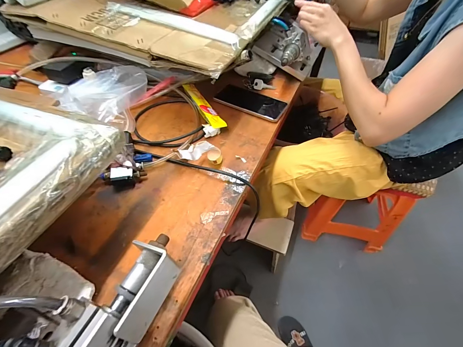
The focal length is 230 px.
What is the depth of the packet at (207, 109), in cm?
52.1
